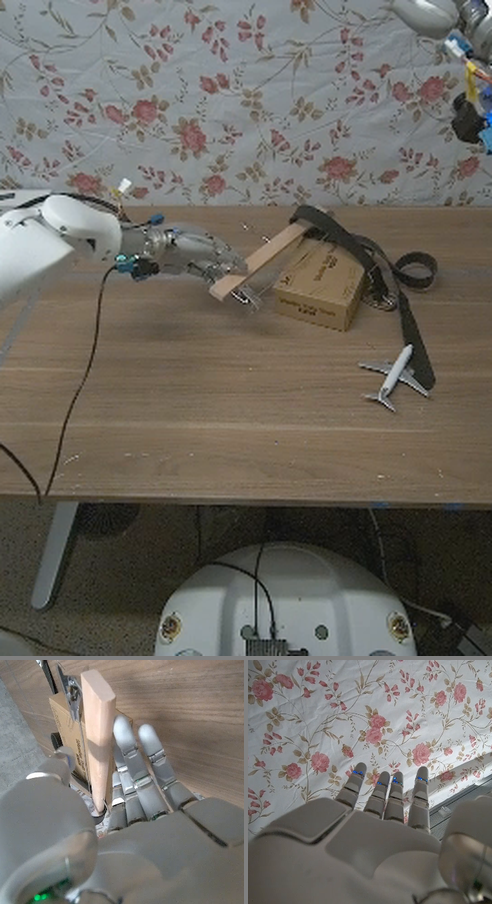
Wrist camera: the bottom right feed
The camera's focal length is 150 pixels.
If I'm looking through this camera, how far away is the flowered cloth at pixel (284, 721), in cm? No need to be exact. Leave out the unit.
55
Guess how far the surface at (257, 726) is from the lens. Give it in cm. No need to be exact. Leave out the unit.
55
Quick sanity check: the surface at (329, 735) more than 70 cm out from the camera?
No
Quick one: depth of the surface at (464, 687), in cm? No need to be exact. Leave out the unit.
56
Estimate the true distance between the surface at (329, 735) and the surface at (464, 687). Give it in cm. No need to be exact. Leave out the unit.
56
